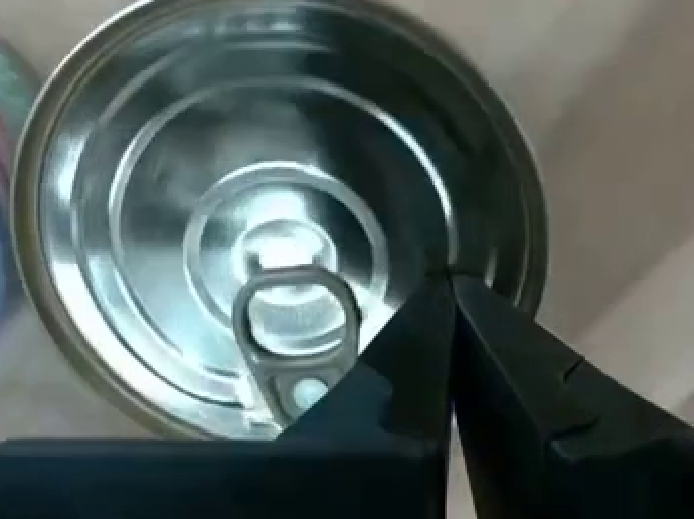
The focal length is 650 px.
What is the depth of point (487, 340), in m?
0.08
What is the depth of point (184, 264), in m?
0.13
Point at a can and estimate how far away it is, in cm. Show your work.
Position in the image: (274, 153)
Opposite edges: (34, 299), (487, 85)
Size in the image = sqrt((487 - 34)^2 + (299 - 85)^2) = 501 px
Real size ≈ 9.4 cm
Depth = focal length * real size / size in the image = 650 * 9.4 / 501 = 12.2 cm
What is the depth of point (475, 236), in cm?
12.2
